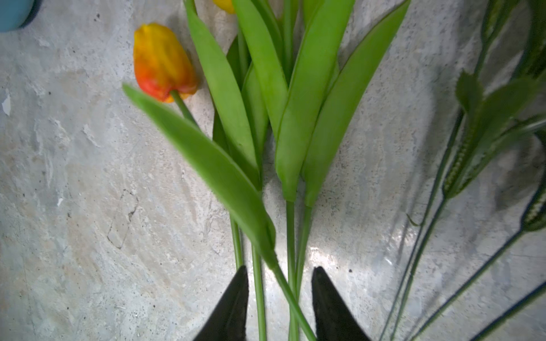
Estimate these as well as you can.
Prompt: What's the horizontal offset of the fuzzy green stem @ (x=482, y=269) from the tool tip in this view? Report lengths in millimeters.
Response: Estimate: 113 millimeters to the right.

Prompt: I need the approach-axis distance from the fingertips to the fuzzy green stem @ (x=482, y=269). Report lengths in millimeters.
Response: Roughly 10 millimeters.

